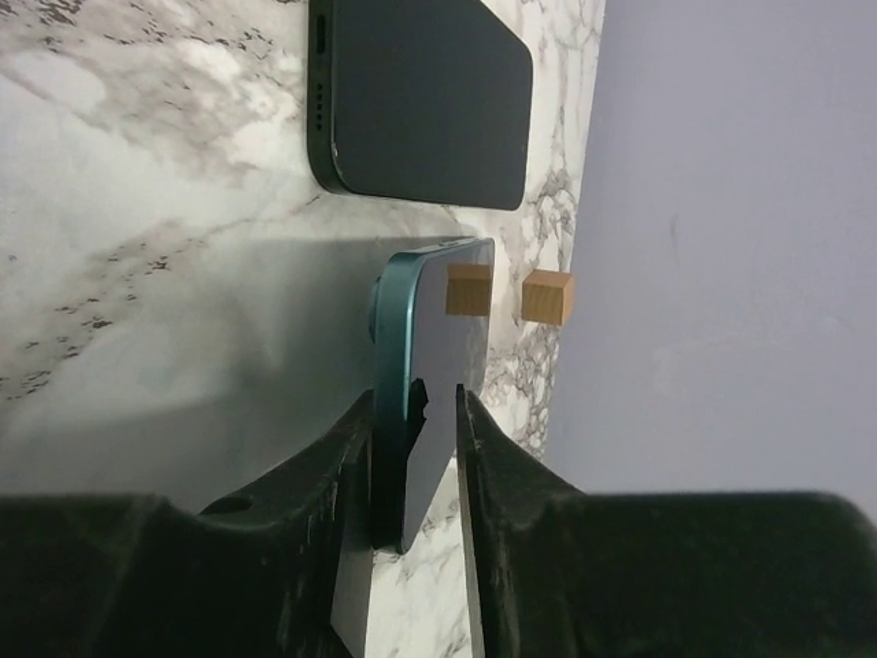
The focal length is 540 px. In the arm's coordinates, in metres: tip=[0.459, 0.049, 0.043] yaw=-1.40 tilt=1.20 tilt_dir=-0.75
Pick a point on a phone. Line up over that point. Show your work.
Phone: at (430, 346)
Where the gripper would land: (420, 403)
Offset right in the image ≈ -0.002 m
Offset up in the image ≈ 0.019 m
Image right, in the arm's axes = (cos(yaw), sin(yaw)) = (cos(-1.40), sin(-1.40)) = (0.170, -0.985)
Image up, in the arm's axes = (-sin(yaw), cos(yaw)) = (0.985, 0.170)
Move = offset right × image right + offset up × image up = -0.002 × (0.170, -0.985) + 0.019 × (0.985, 0.170) = (0.018, 0.005) m
Target = tip + move = (0.459, 0.049) + (0.018, 0.005) = (0.477, 0.054) m
Distance to move = √(0.018² + 0.005²) = 0.019 m
Lined up before moving (within 0.02 m)? 0.019 < 0.02, so yes
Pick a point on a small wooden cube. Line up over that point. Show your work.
Small wooden cube: at (550, 291)
Where the gripper would land: (420, 403)
Offset right in the image ≈ 0.182 m
Offset up in the image ≈ -0.003 m
Image right, in the arm's axes = (cos(yaw), sin(yaw)) = (cos(-1.40), sin(-1.40)) = (0.170, -0.985)
Image up, in the arm's axes = (-sin(yaw), cos(yaw)) = (0.985, 0.170)
Move = offset right × image right + offset up × image up = 0.182 × (0.170, -0.985) + (-0.003) × (0.985, 0.170) = (0.028, -0.180) m
Target = tip + move = (0.459, 0.049) + (0.028, -0.180) = (0.487, -0.131) m
Distance to move = √(0.028² + (-0.180)²) = 0.182 m
Lined up before moving (within 0.02 m)? 0.182 ≥ 0.02, so no
